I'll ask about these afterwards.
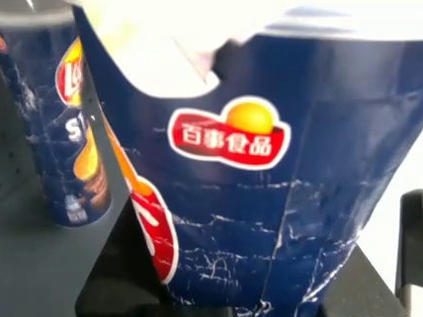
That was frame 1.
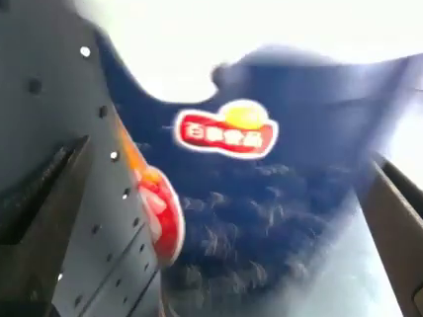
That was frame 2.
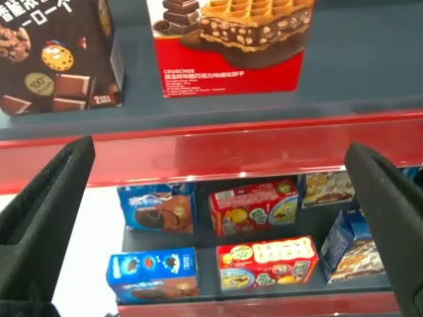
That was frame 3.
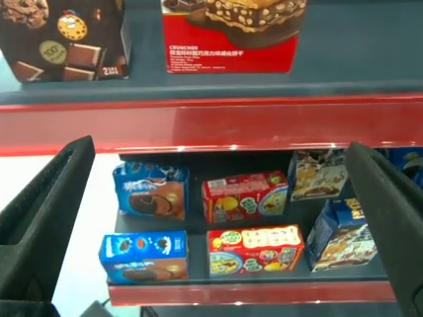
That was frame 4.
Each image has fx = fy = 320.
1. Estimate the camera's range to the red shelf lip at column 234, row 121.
22.1cm
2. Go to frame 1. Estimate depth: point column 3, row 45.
18.8cm
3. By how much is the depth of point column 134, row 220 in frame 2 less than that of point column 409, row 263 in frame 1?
28.6cm
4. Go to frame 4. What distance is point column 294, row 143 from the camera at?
23.4cm
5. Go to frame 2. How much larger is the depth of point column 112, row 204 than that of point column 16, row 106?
5.9cm
